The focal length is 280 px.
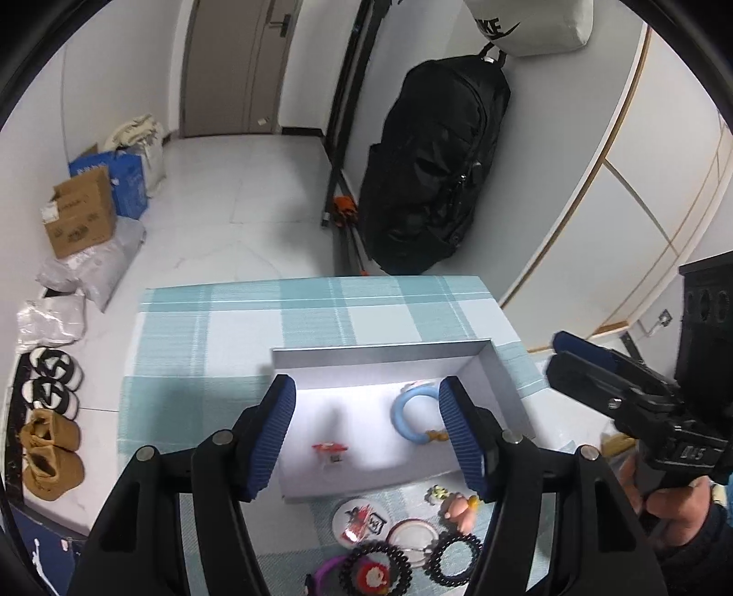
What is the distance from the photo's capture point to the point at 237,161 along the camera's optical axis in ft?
4.719

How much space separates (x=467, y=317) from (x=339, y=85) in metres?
2.041

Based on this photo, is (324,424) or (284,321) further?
(284,321)

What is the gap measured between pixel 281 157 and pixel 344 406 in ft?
6.023

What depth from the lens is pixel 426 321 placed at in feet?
1.039

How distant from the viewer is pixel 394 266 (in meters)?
0.566

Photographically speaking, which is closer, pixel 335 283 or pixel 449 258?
pixel 335 283

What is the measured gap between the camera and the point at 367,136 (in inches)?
39.31

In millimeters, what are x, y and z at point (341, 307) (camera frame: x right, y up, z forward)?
(-25, 5, 302)

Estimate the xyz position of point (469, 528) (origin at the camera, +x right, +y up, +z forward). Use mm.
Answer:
(77, -160, 153)

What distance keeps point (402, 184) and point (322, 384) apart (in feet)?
1.209

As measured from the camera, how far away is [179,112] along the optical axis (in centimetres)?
144.3

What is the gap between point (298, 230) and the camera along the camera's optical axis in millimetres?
1091

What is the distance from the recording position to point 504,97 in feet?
1.069

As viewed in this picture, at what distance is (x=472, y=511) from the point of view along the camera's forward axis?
163 mm

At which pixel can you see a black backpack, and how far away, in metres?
(431, 170), 0.402 metres

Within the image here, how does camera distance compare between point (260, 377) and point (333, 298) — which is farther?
point (333, 298)

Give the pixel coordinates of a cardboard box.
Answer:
(80, 213)

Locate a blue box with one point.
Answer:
(126, 181)

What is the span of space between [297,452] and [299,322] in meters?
0.129
